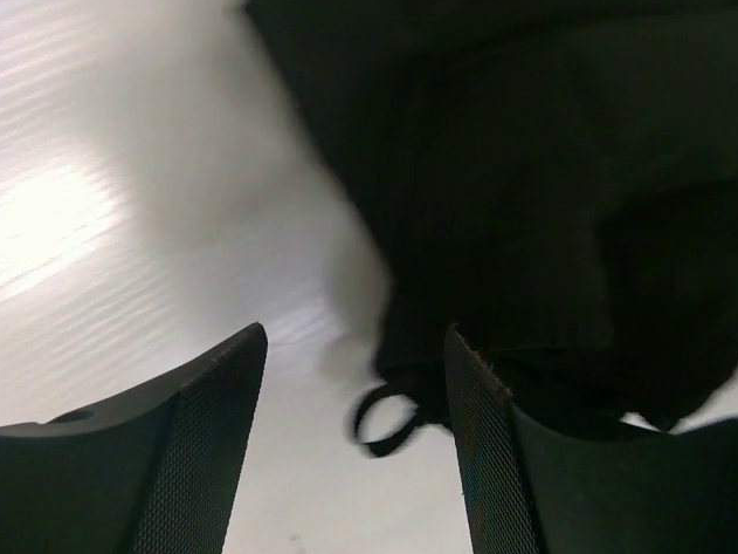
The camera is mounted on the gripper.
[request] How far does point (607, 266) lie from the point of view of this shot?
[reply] ~206 millimeters
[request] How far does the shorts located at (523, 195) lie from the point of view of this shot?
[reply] ~192 millimeters
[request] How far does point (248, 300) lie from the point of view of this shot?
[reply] ~192 millimeters
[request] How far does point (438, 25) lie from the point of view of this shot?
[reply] ~164 millimeters
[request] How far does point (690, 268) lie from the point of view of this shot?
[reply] ~201 millimeters
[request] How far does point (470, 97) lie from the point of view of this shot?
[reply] ~177 millimeters
